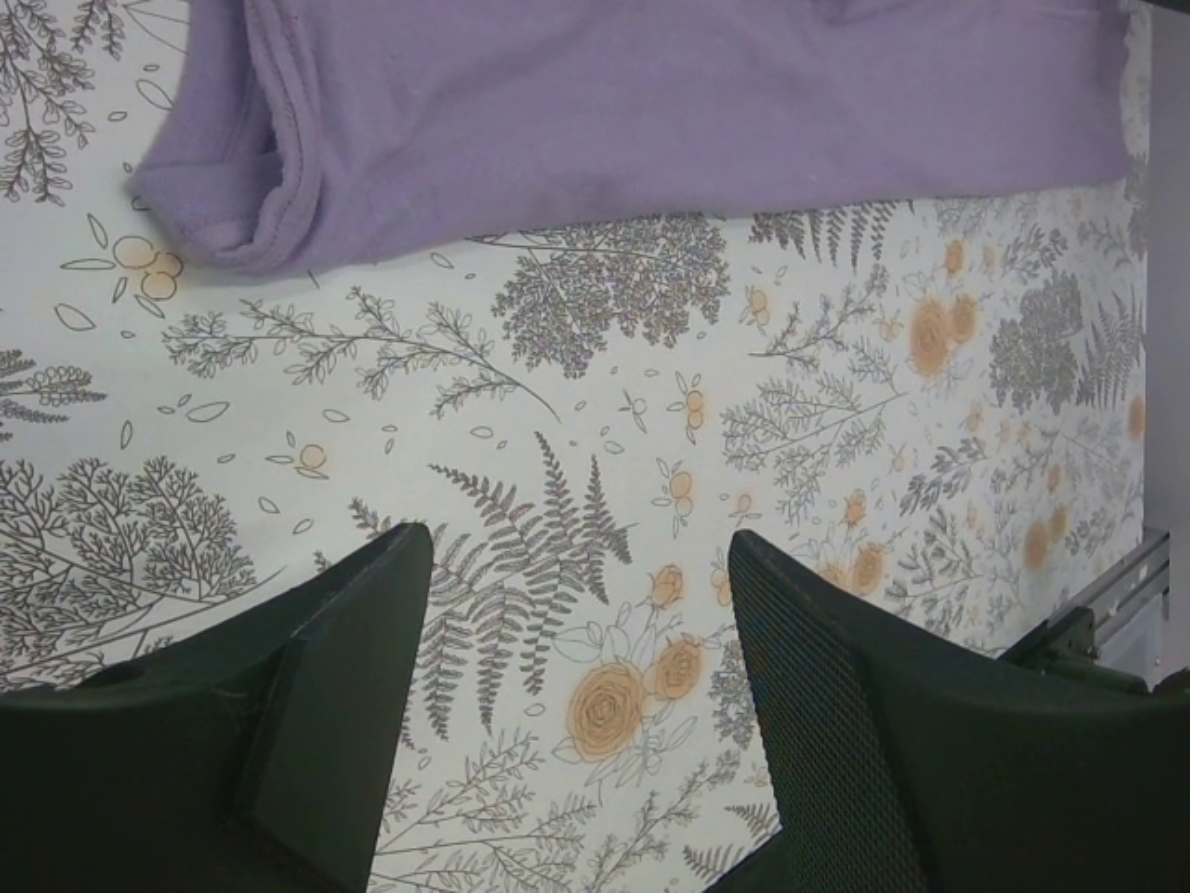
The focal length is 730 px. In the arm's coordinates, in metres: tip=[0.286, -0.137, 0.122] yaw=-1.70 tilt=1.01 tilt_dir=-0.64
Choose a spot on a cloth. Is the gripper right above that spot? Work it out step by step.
Cloth: at (337, 134)
Going straight down, the gripper lands at: (372, 496)
Offset right in the picture ≈ -0.019 m
Offset up in the picture ≈ 0.102 m
Picture right, in the arm's axes = (cos(yaw), sin(yaw)) = (cos(-1.70), sin(-1.70)) = (-0.129, -0.992)
Picture up, in the arm's axes = (-sin(yaw), cos(yaw)) = (0.992, -0.129)
Move = offset right · picture right + offset up · picture up = -0.019 · (-0.129, -0.992) + 0.102 · (0.992, -0.129) = (0.104, 0.006) m
Target = tip + move = (0.286, -0.137) + (0.104, 0.006) = (0.390, -0.131) m
Distance to move = √(0.104² + 0.006²) = 0.104 m
Lined up (within 0.02 m)? 0.104 ≥ 0.02, so no
